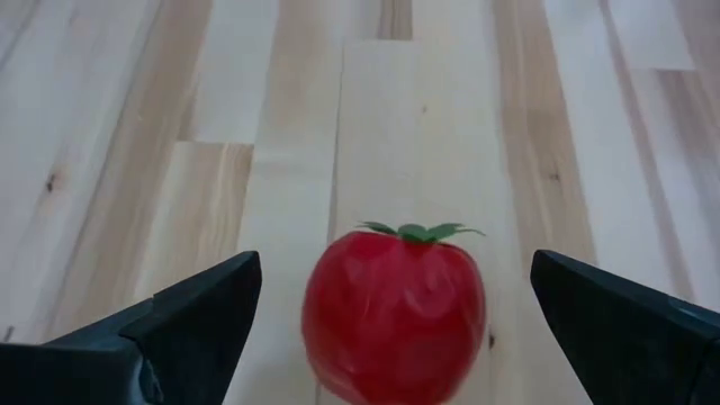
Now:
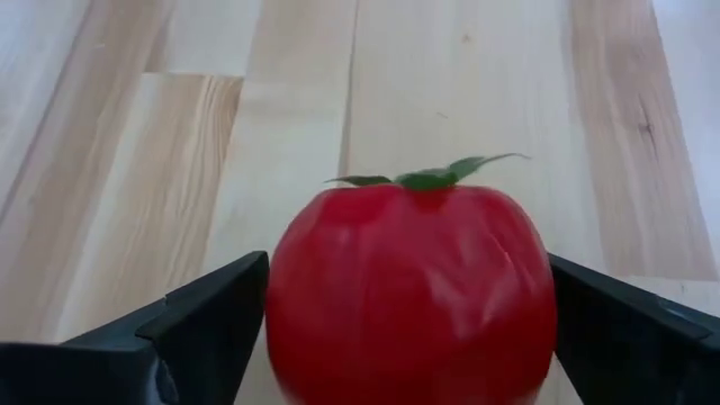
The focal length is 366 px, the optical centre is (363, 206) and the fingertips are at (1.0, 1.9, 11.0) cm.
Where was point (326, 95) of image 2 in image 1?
[318, 157]
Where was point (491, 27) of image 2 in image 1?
[443, 100]
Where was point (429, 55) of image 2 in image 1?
[396, 123]
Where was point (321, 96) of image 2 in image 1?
[314, 158]
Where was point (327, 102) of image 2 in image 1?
[319, 163]
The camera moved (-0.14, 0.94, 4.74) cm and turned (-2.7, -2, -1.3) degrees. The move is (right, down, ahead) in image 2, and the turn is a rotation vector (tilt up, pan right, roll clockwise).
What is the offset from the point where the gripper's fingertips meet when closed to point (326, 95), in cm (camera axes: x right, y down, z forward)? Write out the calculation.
Match in image 1: (318, 157)
Lens distortion: small
Corrected for the turn = (318, 157) rotated by (2.7, 2, 1.3) degrees = (332, 139)
Parallax in y = 139 - 95 = 44 px
Pixels from centre = 139 - 206 = -67 px
Depth = (focal length * move down - pixels from centre * move ahead) / parallax = (366 * 0.94 - (-67) * 4.74) / 44 = (344.04 - (-317.58)) / 44 = 661.62 / 44 = 15.0 cm
Right of the camera = (x - centre x) * depth / focal length = (326 - 363) * 15.0 / 366 = -1.5 cm
Down from the camera = (y - centre y) * depth / focal length = (95 - 206) * 15.0 / 366 = -4.5 cm
From the fingertips = (right, down, depth) - fingertips = (-1.5, -4.5, 15.0) - (1.0, 1.9, 11.0) = (-2.5, -6.4, 4.0) cm
Between the fingers? no
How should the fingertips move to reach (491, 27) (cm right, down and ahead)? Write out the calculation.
Match in image 1: (443, 100)
Lens distortion: small
Corrected for the turn = (443, 100) rotated by (2.7, 2, 1.3) degrees = (460, 82)
Parallax in y = 82 - 27 = 55 px
Pixels from centre = 82 - 206 = -124 px
Depth = (focal length * move down - pixels from centre * move ahead) / parallax = (366 * 0.94 - (-124) * 4.74) / 55 = (344.04 - (-587.76)) / 55 = 931.8 / 55 = 16.9 cm
Right of the camera: about 6.0 cm
Down from the camera: about -8.4 cm
From the fingertips = (right, down, depth) - fingertips = (6.0, -8.4, 16.9) - (1.0, 1.9, 11.0) = (5.0, -10.3, 5.9) cm
Between the fingers? no
